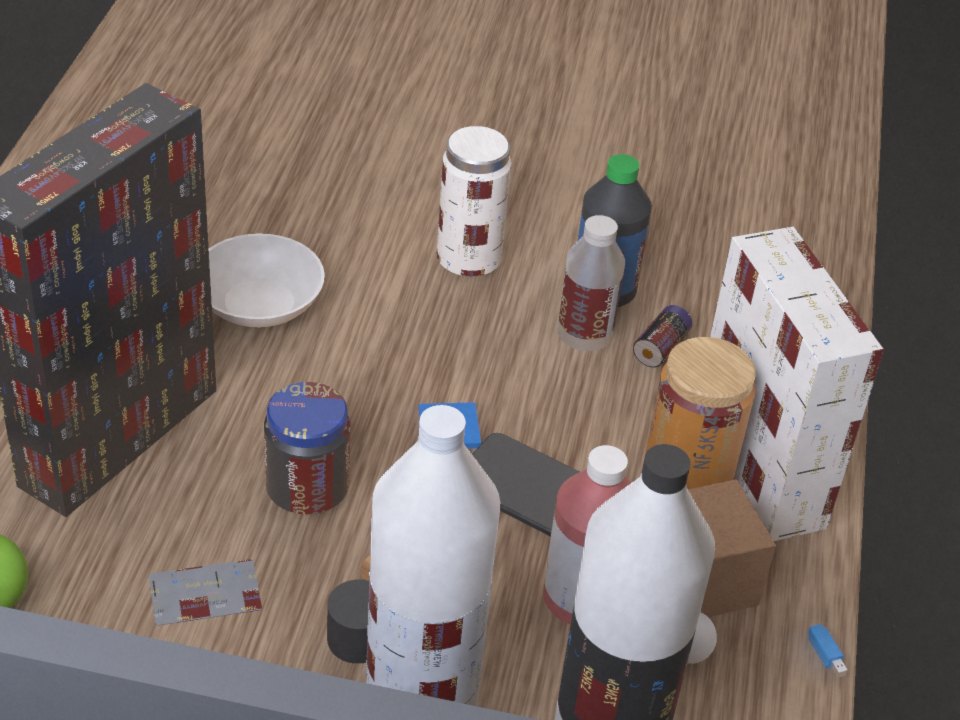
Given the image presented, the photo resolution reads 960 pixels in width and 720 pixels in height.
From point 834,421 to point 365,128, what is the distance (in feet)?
2.333

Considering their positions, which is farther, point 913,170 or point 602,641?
point 913,170

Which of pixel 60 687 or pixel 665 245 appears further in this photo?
pixel 665 245

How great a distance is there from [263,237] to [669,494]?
0.690 metres

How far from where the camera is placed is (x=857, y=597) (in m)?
1.420

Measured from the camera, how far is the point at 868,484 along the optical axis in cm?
249.6

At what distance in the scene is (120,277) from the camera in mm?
1337

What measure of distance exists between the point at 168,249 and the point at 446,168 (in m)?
0.335

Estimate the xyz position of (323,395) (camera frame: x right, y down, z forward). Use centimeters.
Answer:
(-13.1, 3.0, 141.2)

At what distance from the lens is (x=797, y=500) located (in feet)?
4.682

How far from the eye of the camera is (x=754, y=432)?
144.2cm

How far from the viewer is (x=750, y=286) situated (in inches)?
55.06

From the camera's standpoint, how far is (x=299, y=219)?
1734 millimetres

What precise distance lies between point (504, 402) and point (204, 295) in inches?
11.70

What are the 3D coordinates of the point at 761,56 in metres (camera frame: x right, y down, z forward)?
(0.338, -0.364, 2.018)

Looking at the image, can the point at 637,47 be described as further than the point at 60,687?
Yes

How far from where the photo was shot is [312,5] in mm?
2033
